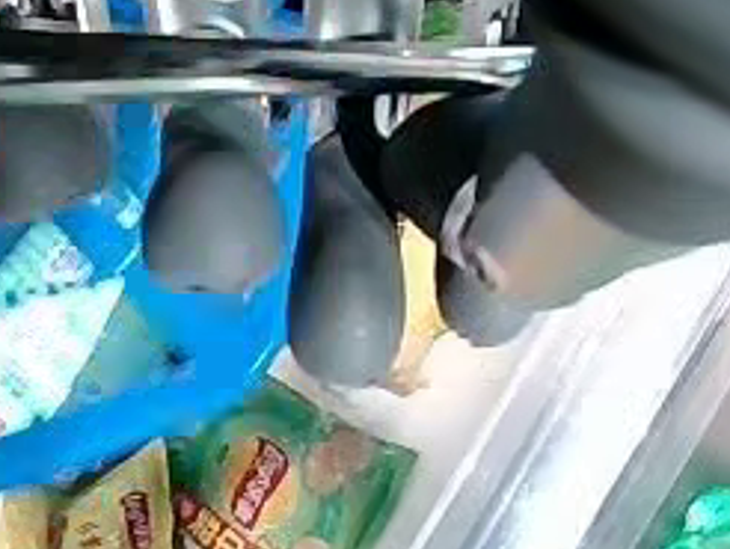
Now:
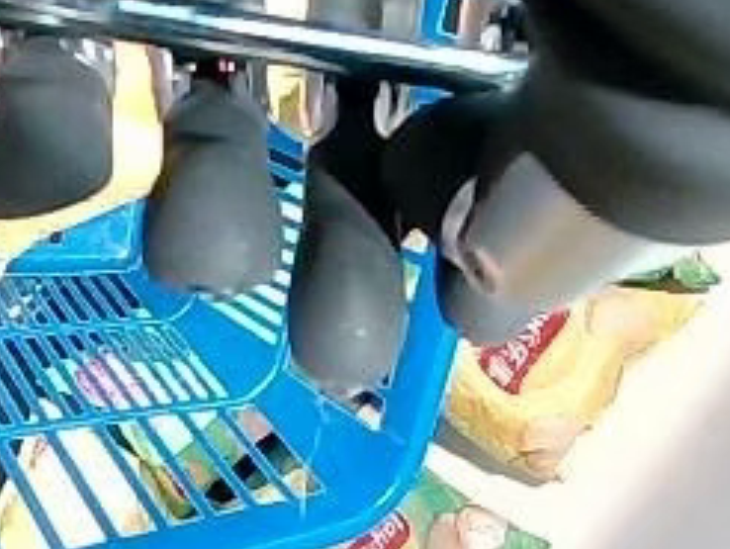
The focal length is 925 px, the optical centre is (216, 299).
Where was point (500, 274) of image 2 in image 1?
on the gripper
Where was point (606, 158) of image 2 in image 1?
on the gripper
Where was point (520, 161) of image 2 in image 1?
on the gripper
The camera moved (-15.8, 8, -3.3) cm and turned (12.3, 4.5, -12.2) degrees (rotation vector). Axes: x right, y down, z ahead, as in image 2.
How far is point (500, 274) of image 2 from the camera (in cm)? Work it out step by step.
Match in image 1: it moves with the camera, so can't triangulate
Estimated depth: about 9.9 cm
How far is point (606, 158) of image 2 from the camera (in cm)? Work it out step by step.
Match in image 1: it moves with the camera, so can't triangulate
Estimated depth: about 7.6 cm
